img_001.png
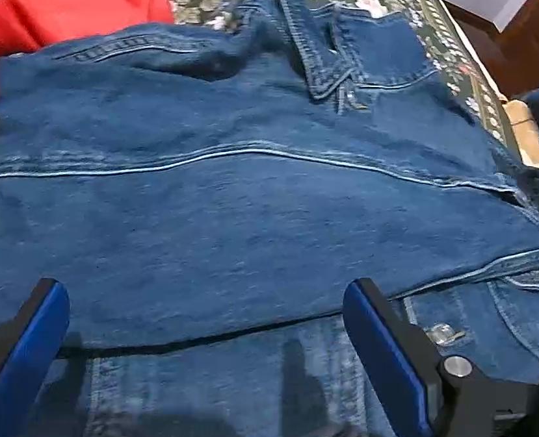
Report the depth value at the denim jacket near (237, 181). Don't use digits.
Eight inches
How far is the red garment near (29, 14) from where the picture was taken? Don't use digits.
Eight inches
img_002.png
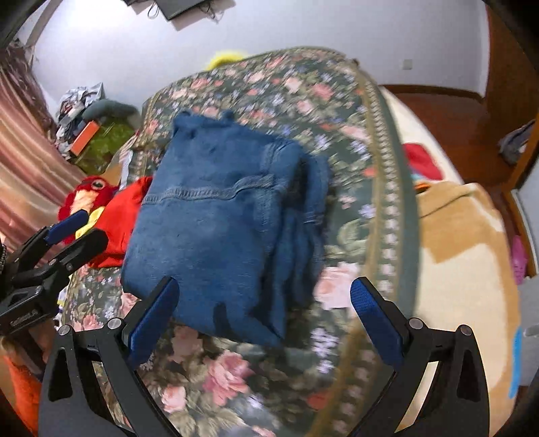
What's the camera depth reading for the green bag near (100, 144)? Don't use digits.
Forty-five inches
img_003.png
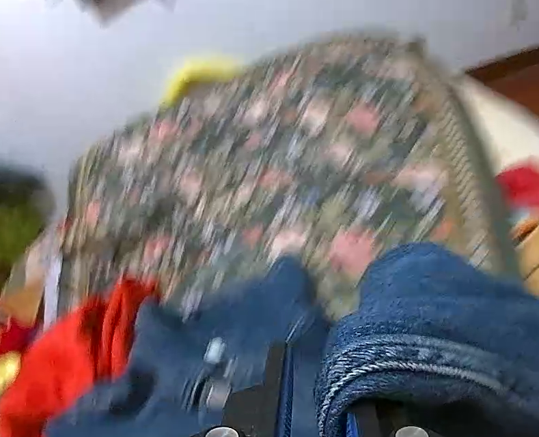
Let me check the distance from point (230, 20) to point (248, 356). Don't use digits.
Fifty-three inches
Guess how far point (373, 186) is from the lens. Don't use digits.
Eighteen inches
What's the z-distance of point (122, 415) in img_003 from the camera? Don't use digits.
Fifteen inches
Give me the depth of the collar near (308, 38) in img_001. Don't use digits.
Eleven inches
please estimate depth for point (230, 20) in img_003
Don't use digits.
Fifty-five inches
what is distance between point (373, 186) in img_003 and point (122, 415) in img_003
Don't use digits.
Fourteen inches
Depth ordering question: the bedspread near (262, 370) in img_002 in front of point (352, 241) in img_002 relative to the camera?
Yes
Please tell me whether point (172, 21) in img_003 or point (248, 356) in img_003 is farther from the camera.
Point (172, 21) in img_003
